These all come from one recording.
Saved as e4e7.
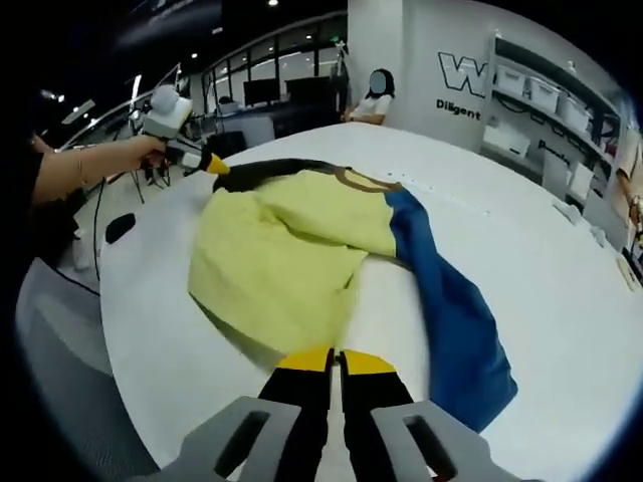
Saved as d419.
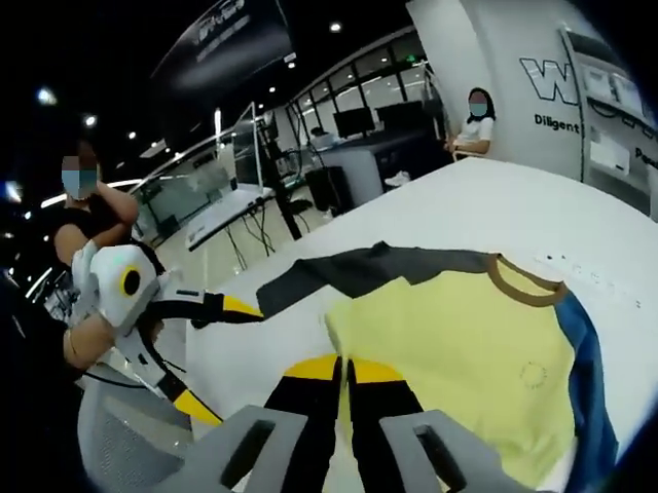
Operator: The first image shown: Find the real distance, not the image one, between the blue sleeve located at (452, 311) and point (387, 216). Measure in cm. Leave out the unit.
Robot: 16.7
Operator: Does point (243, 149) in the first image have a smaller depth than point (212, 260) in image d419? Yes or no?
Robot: Yes.
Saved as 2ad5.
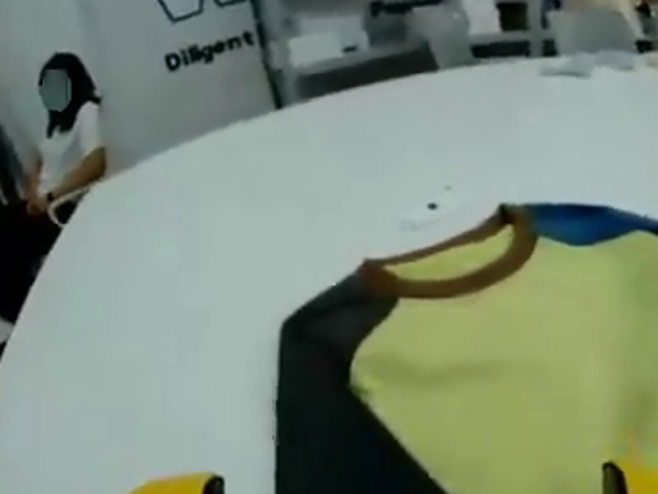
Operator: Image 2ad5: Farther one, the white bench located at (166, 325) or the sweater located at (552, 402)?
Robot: white bench
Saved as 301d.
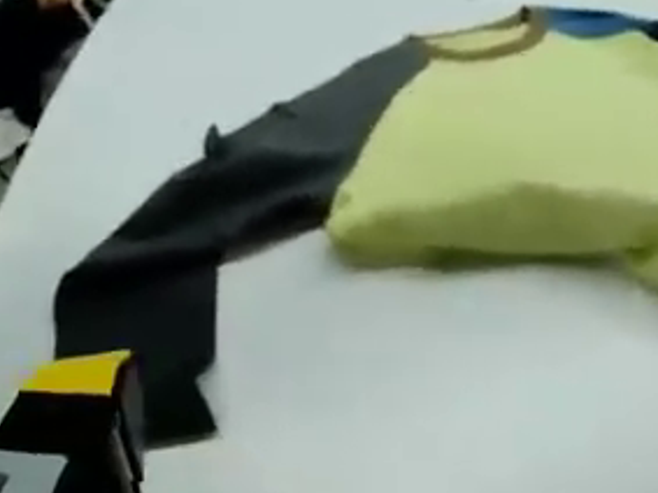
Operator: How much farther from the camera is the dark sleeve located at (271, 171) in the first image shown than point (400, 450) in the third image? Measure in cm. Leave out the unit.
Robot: 20.7
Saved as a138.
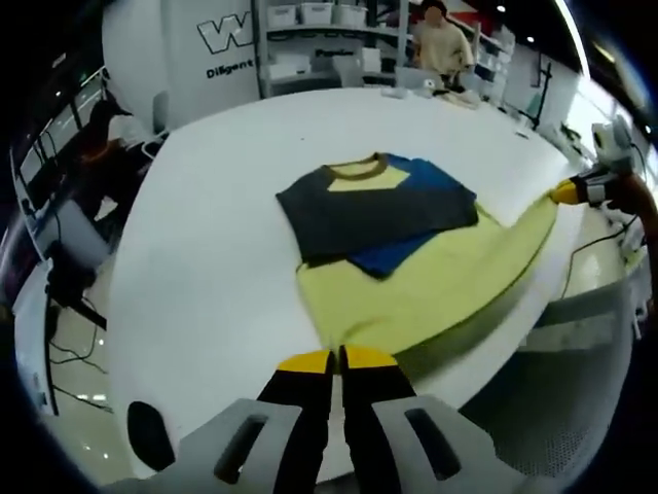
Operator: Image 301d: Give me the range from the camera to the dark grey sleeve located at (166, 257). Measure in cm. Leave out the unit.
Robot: 27.0
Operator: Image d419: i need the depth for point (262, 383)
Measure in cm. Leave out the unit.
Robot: 23.4
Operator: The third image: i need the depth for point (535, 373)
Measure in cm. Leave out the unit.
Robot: 18.5
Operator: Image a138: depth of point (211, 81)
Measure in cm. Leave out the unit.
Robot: 158.8
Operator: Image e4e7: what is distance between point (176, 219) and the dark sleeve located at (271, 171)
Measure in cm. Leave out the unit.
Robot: 21.2
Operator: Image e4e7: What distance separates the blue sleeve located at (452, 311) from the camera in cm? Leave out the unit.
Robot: 17.6
